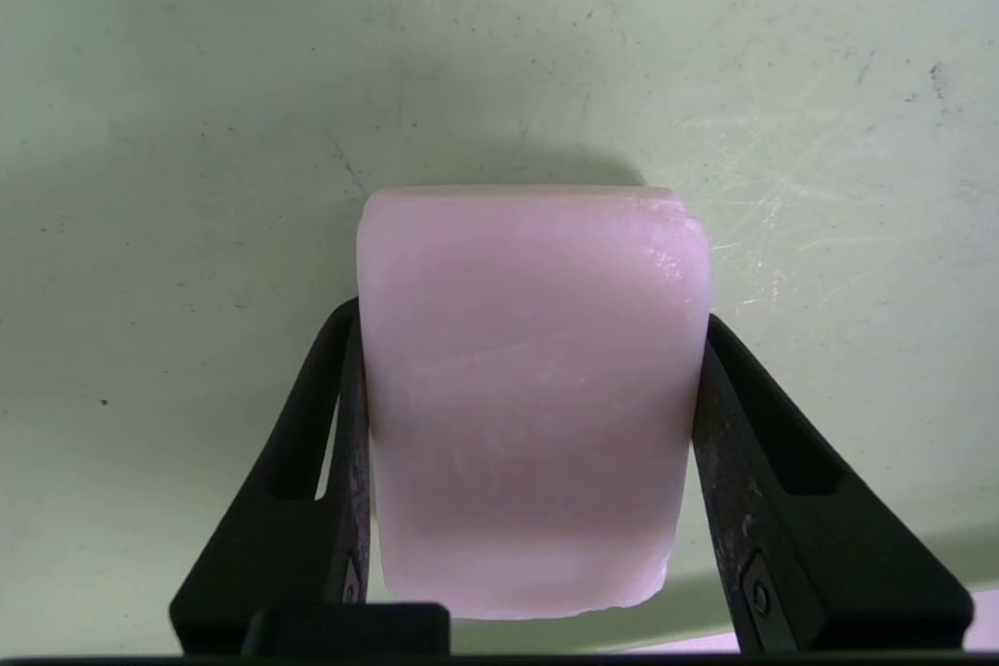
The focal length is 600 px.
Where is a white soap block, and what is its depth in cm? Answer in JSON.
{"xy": [536, 285], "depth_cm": 9.9}
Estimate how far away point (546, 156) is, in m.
0.114
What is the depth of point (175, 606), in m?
0.067
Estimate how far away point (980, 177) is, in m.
0.115
